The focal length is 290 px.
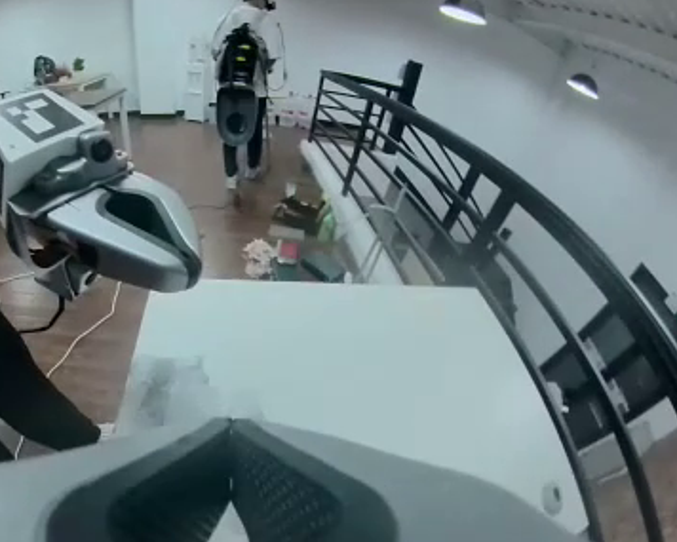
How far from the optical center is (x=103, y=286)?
4.024ft

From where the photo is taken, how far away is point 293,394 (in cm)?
42.8

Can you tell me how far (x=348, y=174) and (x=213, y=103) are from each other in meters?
2.77

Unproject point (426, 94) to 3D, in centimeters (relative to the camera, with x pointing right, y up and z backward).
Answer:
(160.7, 286.9, -457.3)

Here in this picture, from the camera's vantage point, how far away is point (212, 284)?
536mm

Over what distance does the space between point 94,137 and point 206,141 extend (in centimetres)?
362.1

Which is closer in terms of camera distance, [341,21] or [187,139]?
[187,139]

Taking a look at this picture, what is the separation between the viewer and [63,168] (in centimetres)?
12.8

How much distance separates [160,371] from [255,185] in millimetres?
2451

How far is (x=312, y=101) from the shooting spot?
416.2 centimetres

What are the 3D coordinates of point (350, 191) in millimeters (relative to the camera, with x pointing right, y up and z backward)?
(119, 662, -2440)

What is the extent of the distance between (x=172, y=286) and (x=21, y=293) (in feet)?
5.97

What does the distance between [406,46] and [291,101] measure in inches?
78.40

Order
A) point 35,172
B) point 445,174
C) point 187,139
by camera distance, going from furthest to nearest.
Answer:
1. point 445,174
2. point 187,139
3. point 35,172

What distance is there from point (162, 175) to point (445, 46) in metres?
4.72

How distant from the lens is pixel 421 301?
2.257 ft

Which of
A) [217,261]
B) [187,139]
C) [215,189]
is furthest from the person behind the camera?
[187,139]

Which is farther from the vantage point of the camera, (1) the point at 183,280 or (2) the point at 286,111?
(2) the point at 286,111

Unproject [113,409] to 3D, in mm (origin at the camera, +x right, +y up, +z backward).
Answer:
(-867, -581, -844)

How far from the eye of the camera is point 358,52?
3.89 metres

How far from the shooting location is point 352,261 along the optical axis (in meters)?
2.10

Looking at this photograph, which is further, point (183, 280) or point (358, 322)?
point (358, 322)

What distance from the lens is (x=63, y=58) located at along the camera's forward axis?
2346 mm
